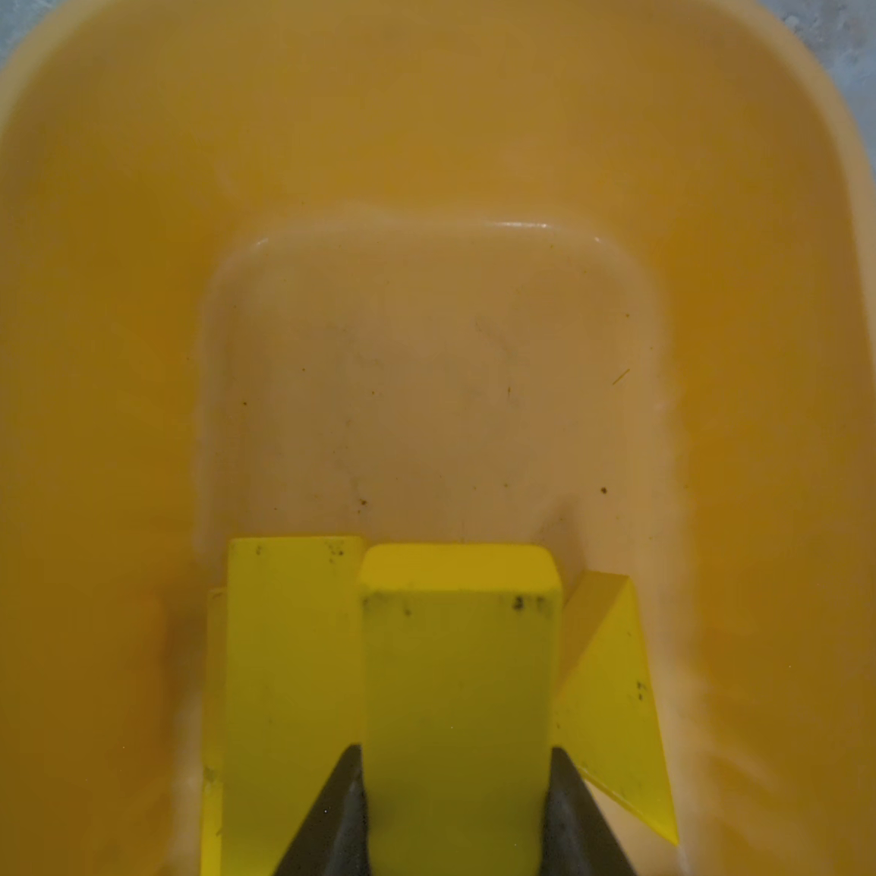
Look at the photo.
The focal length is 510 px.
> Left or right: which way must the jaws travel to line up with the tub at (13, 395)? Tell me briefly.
Going by the photo, left.
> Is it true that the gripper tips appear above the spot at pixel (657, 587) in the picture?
No.
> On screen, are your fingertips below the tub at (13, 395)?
Yes.
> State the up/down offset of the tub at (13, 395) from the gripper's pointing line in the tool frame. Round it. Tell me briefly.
Approximately 6 centimeters up.
